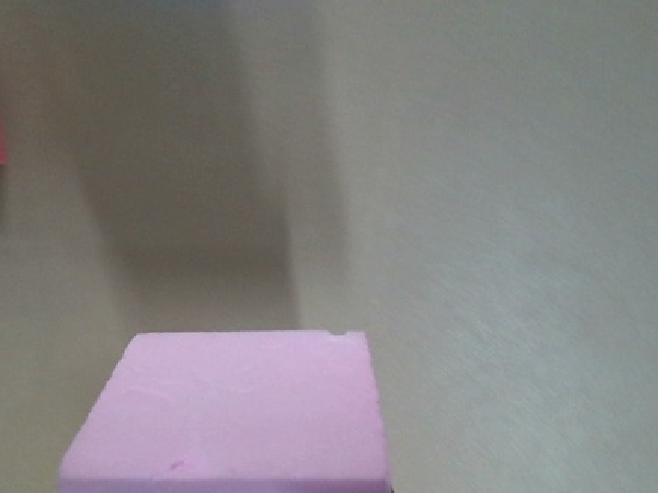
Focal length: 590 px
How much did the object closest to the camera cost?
I can't tell its price from the photo.
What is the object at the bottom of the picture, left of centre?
A pink block
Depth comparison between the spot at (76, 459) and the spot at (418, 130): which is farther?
spot at (418, 130)
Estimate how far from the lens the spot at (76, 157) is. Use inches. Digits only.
9.4
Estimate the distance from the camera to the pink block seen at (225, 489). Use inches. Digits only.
4.1
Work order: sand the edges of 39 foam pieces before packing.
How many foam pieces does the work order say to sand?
39 foam pieces
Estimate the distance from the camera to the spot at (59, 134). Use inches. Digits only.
9.3
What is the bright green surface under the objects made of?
The surface isn't bright green; it looks greyish-beige, and its material isn't clear.
